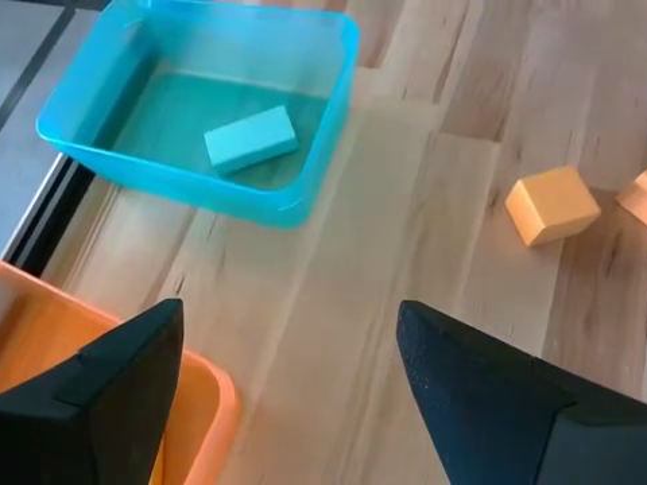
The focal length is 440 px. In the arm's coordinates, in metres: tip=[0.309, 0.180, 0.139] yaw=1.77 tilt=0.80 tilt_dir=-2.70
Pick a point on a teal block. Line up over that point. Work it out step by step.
Teal block: at (250, 138)
Going straight down, the gripper lands at: (345, 390)
Offset right in the picture: about -0.050 m
Offset up in the picture: about 0.165 m
Picture right, in the arm's axes = (cos(yaw), sin(yaw)) = (cos(1.77), sin(1.77)) = (-0.198, 0.980)
Picture up, in the arm's axes = (-sin(yaw), cos(yaw)) = (-0.980, -0.198)
Move = offset right * picture right + offset up * picture up = -0.050 * (-0.198, 0.980) + 0.165 * (-0.980, -0.198) = (-0.152, -0.082) m
Target = tip + move = (0.309, 0.180) + (-0.152, -0.082) = (0.157, 0.098) m
Distance to move = sqrt((-0.152)^2 + (-0.082)^2) = 0.173 m
Lined up before moving (within 0.02 m)? 0.173 >= 0.02, so no
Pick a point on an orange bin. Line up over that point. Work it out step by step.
Orange bin: at (2, 336)
Going straight down, the gripper lands at: (345, 390)
Offset right in the picture: about -0.231 m
Offset up in the picture: about 0.040 m
Picture right, in the arm's axes = (cos(yaw), sin(yaw)) = (cos(1.77), sin(1.77)) = (-0.198, 0.980)
Picture up, in the arm's axes = (-sin(yaw), cos(yaw)) = (-0.980, -0.198)
Move = offset right * picture right + offset up * picture up = -0.231 * (-0.198, 0.980) + 0.040 * (-0.980, -0.198) = (0.007, -0.234) m
Target = tip + move = (0.309, 0.180) + (0.007, -0.234) = (0.316, -0.054) m
Distance to move = sqrt(0.007^2 + (-0.234)^2) = 0.234 m
Lined up before moving (within 0.02 m)? 0.234 >= 0.02, so no
